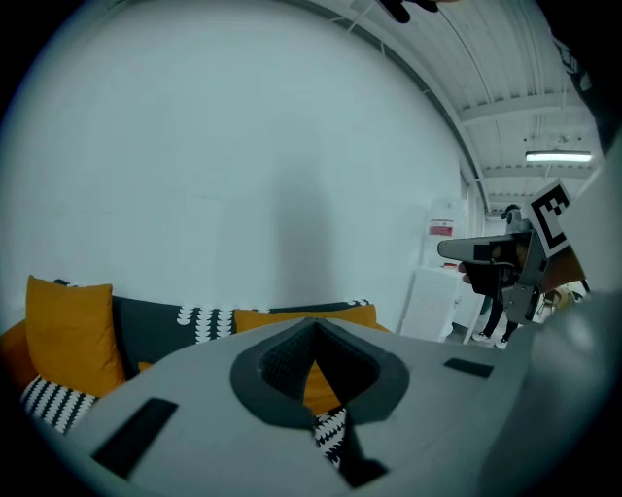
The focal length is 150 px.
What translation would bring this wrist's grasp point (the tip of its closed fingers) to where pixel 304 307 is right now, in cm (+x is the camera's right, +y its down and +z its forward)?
(-4.9, 17.8, 43.6)

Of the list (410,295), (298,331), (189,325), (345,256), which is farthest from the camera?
(410,295)

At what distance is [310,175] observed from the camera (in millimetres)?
512

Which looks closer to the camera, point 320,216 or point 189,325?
point 189,325

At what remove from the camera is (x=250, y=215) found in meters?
0.440

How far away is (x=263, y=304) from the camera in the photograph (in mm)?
484

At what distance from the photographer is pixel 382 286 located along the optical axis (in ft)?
2.505

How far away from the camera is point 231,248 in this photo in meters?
0.425

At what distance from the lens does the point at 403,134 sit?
0.737 m

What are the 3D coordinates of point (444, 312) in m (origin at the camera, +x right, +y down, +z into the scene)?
(0.773, 0.385, 0.668)

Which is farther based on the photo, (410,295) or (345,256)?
(410,295)

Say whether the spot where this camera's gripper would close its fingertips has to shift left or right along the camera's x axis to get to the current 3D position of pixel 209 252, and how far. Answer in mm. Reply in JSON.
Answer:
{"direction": "left", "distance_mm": 334}

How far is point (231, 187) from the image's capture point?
404 millimetres

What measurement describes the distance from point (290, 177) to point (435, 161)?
4.334 feet

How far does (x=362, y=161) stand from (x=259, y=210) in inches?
20.47

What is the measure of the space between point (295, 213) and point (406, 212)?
683mm

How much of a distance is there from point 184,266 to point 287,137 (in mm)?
559

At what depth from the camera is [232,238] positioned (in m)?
0.423

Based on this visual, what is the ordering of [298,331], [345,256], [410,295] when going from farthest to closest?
[410,295] → [345,256] → [298,331]

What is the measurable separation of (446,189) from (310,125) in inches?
54.91

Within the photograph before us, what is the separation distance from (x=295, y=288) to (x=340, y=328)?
46.5cm

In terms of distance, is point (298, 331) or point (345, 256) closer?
point (298, 331)

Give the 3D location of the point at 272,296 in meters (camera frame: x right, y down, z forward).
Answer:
(-0.152, 0.174, 0.498)

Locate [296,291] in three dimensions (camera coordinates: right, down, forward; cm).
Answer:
(-6.9, 16.6, 53.8)

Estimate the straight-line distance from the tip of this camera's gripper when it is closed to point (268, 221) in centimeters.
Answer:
41.7

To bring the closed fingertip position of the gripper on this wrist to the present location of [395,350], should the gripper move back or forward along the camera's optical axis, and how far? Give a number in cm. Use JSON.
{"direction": "back", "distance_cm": 5.2}

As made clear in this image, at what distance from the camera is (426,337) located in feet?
2.391
